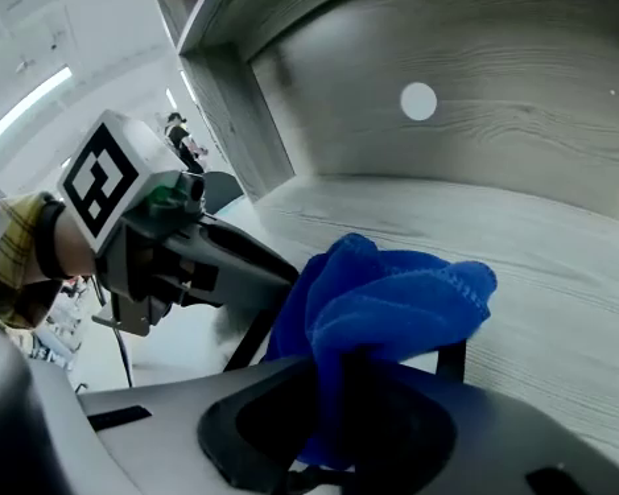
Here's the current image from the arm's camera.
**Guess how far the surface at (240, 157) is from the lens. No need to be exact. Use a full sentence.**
The estimated depth of the surface at (240, 157) from the camera is 0.38 meters.

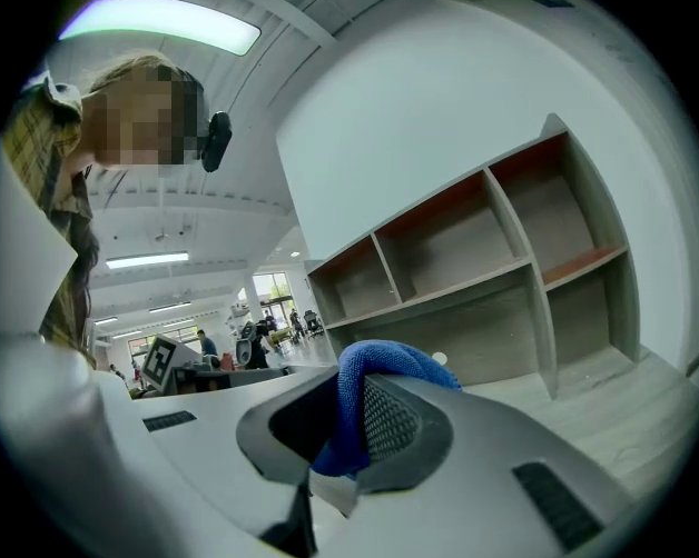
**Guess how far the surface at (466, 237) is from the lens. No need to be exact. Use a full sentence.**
The estimated depth of the surface at (466, 237) from the camera is 0.40 meters.

